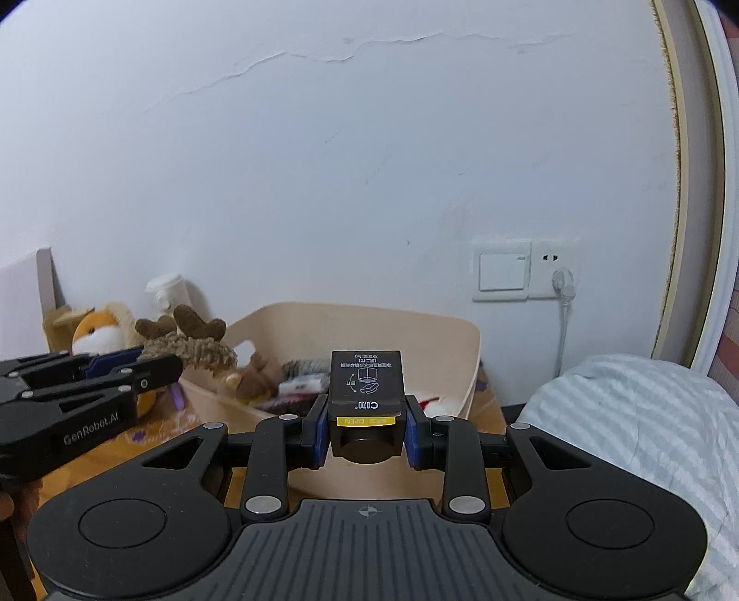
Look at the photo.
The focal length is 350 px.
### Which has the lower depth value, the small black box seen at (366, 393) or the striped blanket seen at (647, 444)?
small black box

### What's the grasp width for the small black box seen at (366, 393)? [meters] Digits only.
0.028

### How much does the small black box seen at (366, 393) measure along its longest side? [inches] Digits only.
1.8

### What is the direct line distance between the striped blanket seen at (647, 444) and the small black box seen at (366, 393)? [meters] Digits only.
0.336

